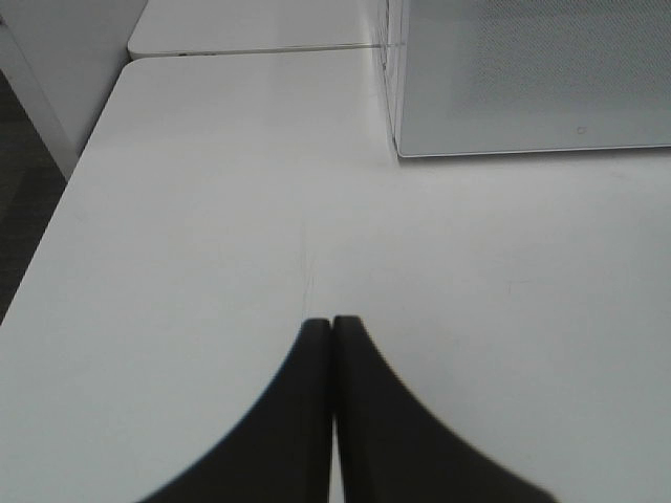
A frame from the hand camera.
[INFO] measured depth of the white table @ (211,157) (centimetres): 55.5
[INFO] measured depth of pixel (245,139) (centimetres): 57.3
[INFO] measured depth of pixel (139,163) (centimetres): 55.5
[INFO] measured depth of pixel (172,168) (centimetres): 54.7
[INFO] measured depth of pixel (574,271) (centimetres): 42.7
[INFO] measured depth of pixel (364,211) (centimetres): 48.8
